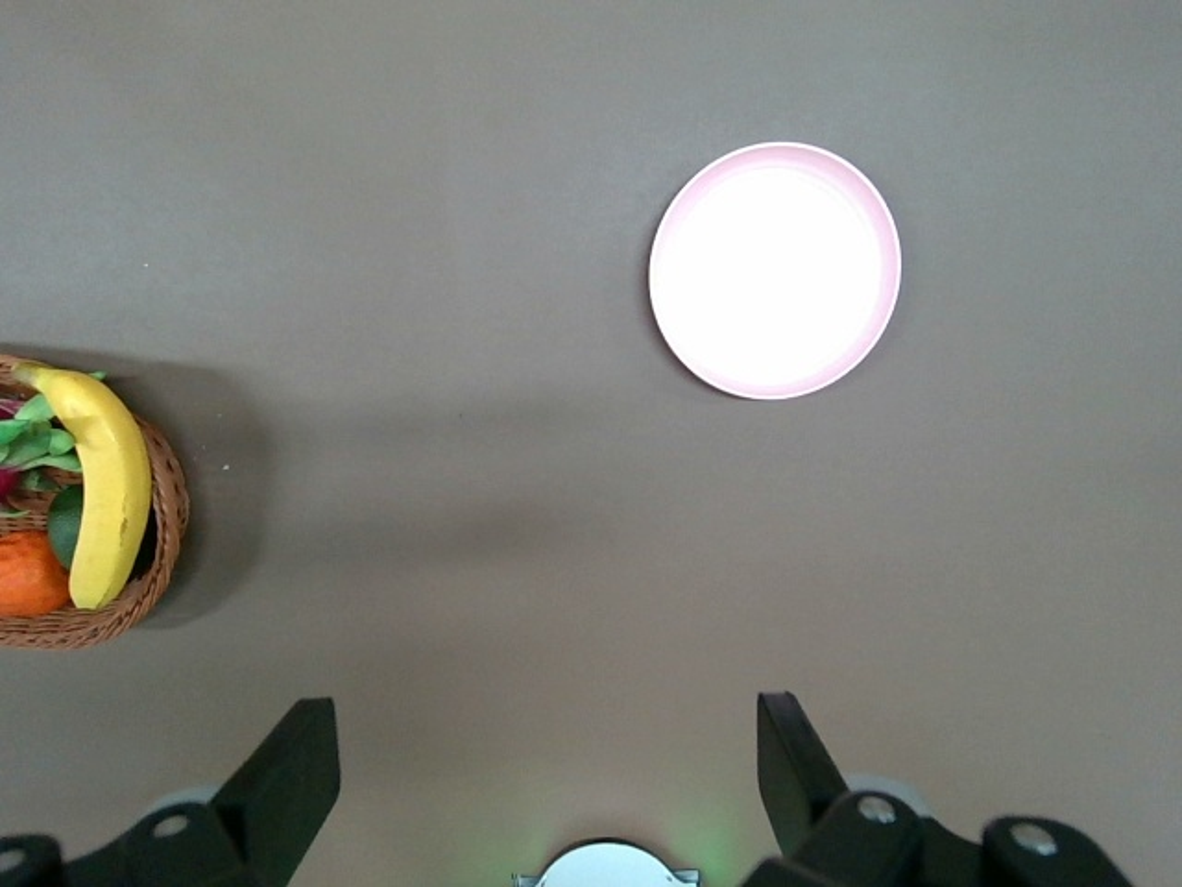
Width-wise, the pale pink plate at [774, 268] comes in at 19.7 cm.
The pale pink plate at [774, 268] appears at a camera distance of 57.5 cm.
